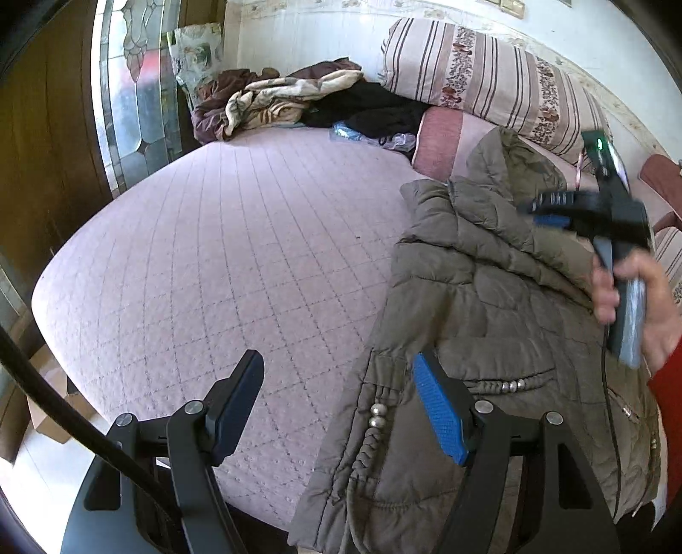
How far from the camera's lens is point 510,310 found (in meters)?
0.250

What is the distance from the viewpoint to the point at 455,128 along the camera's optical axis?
1.841 ft

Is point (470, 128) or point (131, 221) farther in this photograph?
point (470, 128)

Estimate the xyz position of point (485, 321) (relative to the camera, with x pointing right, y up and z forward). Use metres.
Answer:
(0.147, -0.035, 0.234)

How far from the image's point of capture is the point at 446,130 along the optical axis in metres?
0.571

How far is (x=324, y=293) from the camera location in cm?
27.7

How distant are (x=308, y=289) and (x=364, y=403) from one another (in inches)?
5.66

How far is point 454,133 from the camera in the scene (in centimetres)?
56.4

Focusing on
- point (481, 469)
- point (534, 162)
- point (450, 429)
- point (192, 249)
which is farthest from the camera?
point (534, 162)

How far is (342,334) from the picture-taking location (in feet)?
0.806

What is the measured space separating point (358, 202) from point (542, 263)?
31.8cm

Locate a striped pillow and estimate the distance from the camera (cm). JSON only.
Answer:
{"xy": [482, 90], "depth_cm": 47.6}

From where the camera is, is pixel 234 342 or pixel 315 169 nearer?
pixel 234 342

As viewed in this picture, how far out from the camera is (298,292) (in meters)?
0.273

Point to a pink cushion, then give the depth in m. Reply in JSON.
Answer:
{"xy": [439, 141], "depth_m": 0.587}

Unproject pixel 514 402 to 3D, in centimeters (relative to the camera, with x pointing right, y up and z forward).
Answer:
(15.5, -10.3, 17.7)

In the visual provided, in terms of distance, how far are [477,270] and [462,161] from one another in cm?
44.4

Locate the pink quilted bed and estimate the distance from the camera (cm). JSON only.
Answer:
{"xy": [239, 264], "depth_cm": 28.9}

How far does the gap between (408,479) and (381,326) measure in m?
0.121

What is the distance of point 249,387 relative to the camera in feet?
0.299

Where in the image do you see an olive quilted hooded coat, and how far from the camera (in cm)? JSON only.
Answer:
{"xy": [490, 324], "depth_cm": 23.4}
